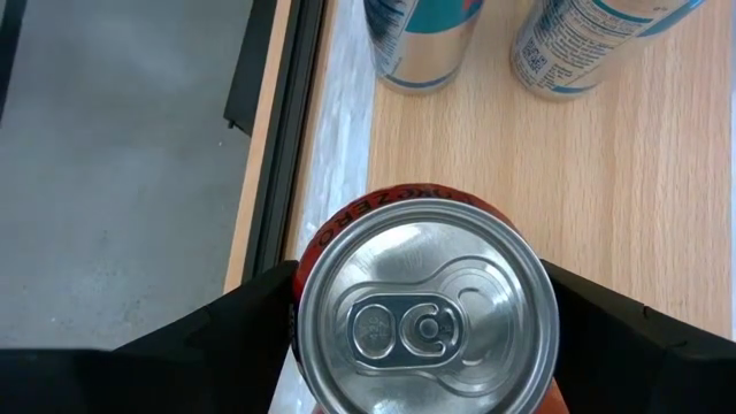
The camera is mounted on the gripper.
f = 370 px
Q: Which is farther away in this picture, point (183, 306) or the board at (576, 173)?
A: point (183, 306)
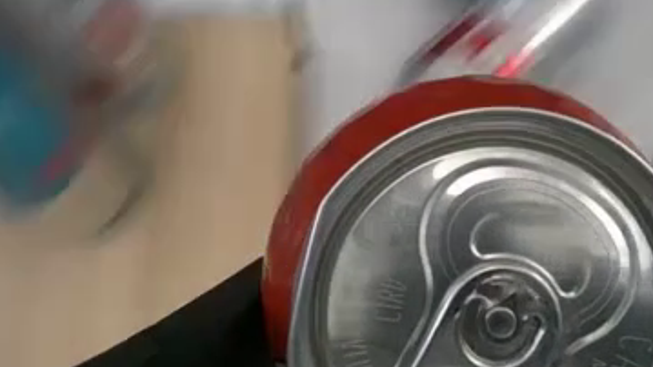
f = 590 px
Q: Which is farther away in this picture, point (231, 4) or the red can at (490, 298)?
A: point (231, 4)
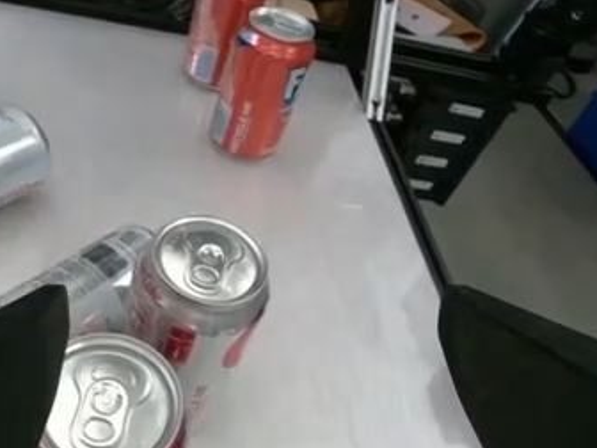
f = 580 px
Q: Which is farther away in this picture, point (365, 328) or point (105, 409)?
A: point (365, 328)
